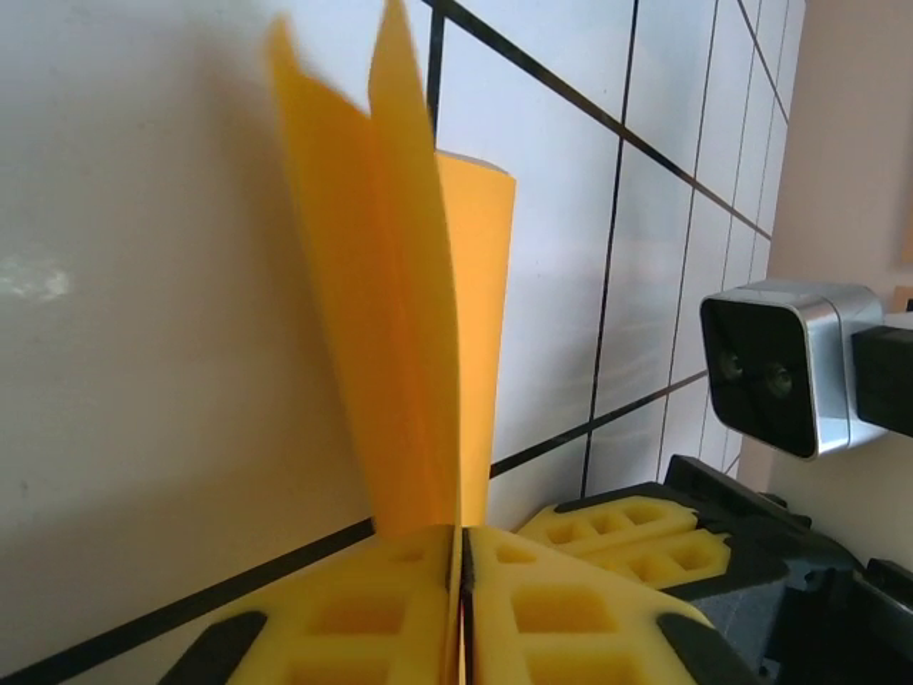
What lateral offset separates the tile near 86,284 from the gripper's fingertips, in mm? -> left 43
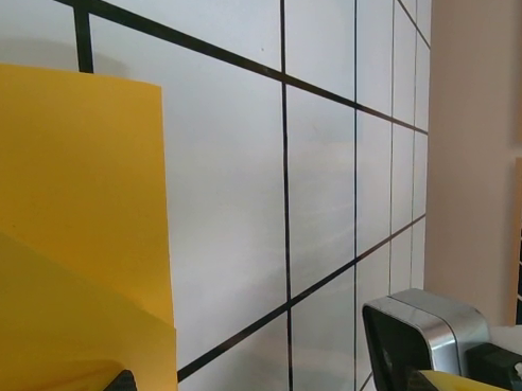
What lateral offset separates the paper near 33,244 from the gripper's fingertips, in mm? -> left 46
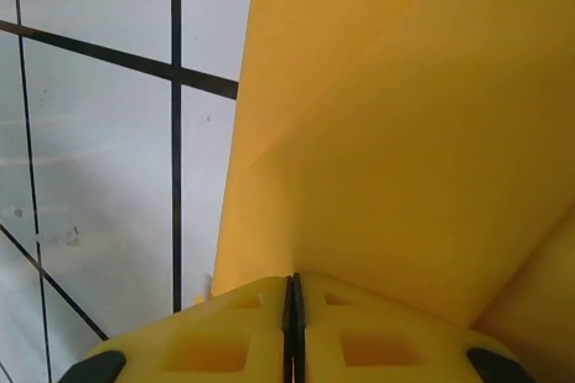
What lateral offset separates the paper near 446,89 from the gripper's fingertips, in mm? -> right 20
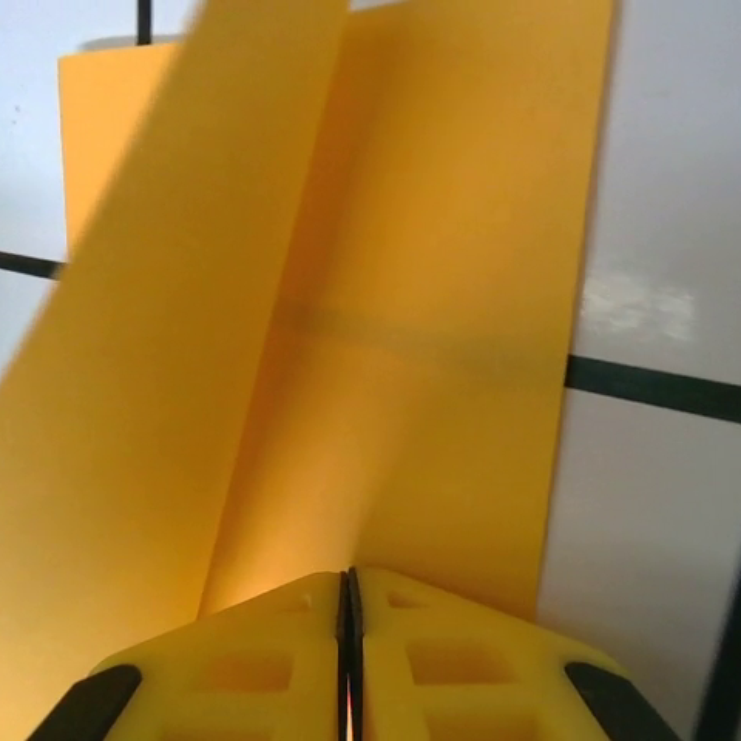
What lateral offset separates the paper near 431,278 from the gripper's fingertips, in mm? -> right 10
